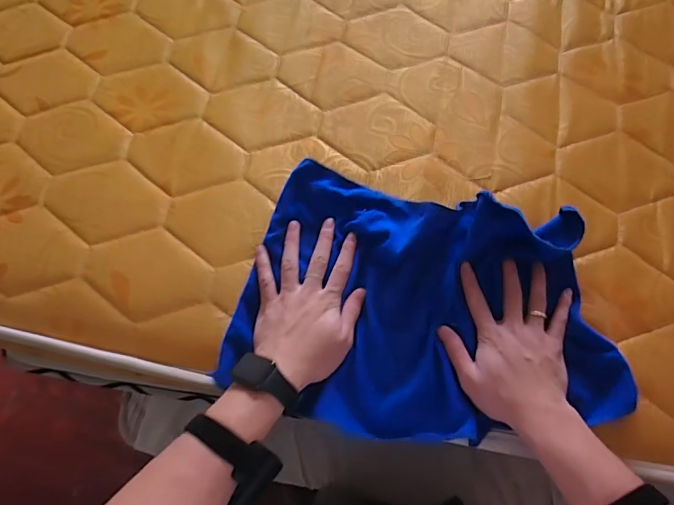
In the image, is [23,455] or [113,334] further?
[23,455]

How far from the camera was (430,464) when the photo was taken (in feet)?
3.400

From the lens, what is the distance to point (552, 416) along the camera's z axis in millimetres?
410

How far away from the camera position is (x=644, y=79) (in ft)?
1.905

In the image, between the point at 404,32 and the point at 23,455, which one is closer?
the point at 404,32

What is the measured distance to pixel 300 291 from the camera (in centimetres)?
49.9

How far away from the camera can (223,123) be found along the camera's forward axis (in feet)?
1.928

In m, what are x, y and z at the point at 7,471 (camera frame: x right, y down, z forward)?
(-1.084, 0.726, 1.570)

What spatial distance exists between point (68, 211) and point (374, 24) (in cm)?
46.5

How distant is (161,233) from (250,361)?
0.670 feet

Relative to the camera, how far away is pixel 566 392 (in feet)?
1.489

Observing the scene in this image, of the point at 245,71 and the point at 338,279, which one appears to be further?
the point at 245,71

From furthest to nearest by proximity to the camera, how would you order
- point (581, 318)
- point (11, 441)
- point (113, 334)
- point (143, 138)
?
point (11, 441) → point (143, 138) → point (113, 334) → point (581, 318)

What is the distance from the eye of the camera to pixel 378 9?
2.111 ft

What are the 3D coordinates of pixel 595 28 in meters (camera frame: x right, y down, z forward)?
(0.365, -0.317, 0.610)

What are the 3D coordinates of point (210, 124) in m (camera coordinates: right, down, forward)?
(-0.160, -0.164, 0.589)

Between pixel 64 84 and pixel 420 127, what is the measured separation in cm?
47.2

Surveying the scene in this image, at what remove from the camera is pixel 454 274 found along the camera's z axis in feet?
1.631

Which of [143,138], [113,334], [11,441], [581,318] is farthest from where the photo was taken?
[11,441]

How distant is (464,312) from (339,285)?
14.2cm

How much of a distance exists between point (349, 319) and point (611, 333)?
11.42 inches

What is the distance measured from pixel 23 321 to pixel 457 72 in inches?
24.19

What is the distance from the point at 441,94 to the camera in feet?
1.913
